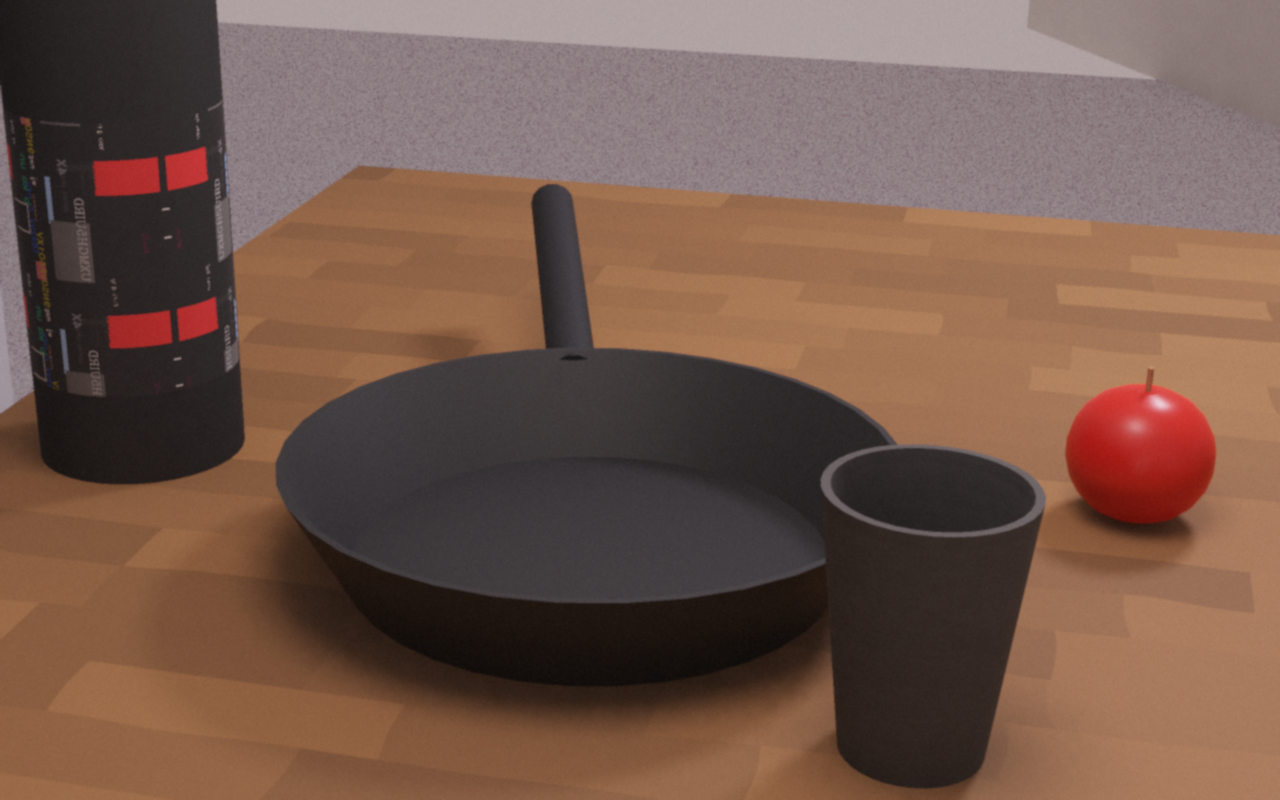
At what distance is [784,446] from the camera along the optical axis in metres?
0.778

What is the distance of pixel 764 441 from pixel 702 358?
5.0 centimetres

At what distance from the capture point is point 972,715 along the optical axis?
22.53 inches

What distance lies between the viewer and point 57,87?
2.362 ft

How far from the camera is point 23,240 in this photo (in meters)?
0.759

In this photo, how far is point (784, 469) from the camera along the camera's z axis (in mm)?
774

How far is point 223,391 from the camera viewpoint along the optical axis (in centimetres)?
79.5

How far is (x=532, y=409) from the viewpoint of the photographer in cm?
80.8

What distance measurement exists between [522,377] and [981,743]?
0.300 m

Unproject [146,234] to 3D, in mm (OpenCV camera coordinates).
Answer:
(-199, -67, 745)

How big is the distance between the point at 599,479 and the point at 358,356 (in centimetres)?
19.9

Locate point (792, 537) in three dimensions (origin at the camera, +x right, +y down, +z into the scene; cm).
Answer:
(6.1, 5.5, 73.7)

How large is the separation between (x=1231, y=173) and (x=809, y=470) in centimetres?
344.4

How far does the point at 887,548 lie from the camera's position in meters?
0.544

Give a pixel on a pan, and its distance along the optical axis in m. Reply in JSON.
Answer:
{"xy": [576, 499], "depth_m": 0.767}

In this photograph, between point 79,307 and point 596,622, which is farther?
point 79,307

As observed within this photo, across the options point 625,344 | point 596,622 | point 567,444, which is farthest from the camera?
point 625,344

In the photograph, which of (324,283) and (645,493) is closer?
(645,493)
